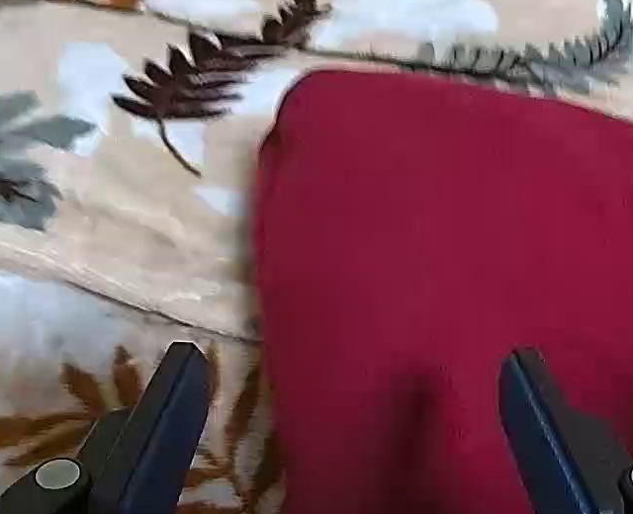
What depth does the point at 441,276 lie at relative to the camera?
17.5cm

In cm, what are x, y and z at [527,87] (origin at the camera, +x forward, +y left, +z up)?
(32.9, -12.2, 9.8)

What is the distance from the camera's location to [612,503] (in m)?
0.070

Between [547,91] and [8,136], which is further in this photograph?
[547,91]

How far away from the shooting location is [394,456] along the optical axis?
5.82 inches

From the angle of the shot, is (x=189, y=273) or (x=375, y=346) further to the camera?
(x=189, y=273)

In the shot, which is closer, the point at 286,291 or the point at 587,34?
the point at 286,291

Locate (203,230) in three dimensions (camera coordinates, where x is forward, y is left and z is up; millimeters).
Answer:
(257, 48, 11)

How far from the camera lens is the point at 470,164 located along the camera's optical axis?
0.643 feet

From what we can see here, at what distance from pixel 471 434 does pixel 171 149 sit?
0.199 meters

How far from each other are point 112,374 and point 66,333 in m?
0.025

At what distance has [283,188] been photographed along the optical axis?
207 mm

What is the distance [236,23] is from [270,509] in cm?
26.5

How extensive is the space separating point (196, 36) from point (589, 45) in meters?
0.257

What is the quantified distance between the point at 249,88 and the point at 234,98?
0.037 ft

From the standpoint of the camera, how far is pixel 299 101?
22.0cm

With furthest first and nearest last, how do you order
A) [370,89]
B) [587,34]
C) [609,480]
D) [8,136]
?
[587,34]
[8,136]
[370,89]
[609,480]

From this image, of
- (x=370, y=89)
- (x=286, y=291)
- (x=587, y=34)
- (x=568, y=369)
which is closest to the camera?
(x=568, y=369)

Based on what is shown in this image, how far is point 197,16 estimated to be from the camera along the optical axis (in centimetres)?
33.7

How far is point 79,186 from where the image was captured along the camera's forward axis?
0.259m

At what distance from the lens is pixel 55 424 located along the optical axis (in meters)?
0.198

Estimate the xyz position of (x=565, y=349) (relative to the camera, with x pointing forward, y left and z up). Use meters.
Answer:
(0.164, -0.071, -0.027)

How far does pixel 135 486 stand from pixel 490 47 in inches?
13.43
